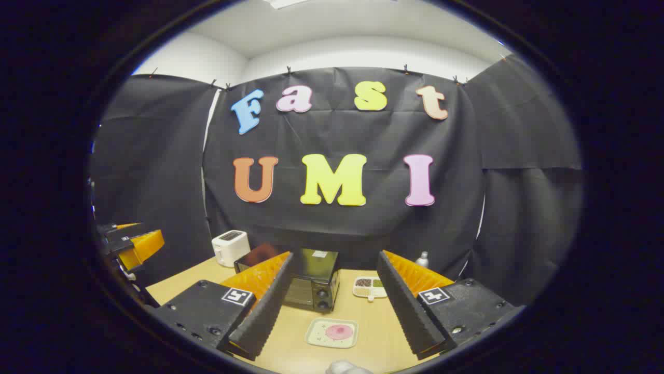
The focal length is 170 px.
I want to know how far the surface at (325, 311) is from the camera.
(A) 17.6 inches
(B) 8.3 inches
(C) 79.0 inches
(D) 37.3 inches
A
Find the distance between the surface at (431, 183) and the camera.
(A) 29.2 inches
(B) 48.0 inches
A
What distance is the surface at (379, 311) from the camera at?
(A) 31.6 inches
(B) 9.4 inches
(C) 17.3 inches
C
